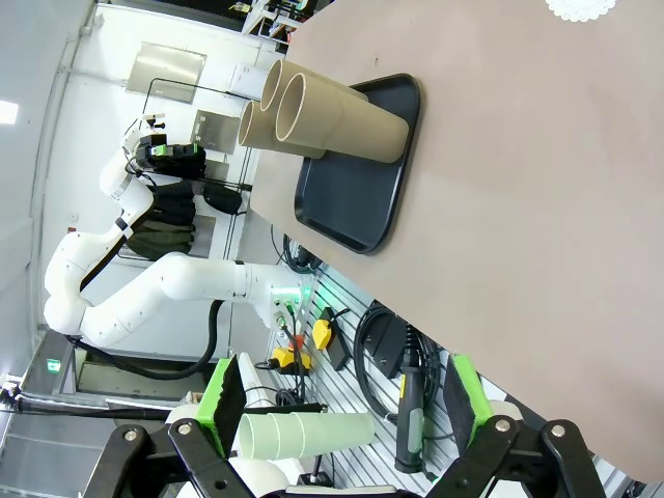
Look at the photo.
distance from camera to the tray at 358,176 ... 57 cm
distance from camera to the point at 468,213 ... 37 cm
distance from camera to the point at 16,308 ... 284 cm
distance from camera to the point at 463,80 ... 39 cm
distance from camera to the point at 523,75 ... 32 cm
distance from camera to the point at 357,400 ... 76 cm
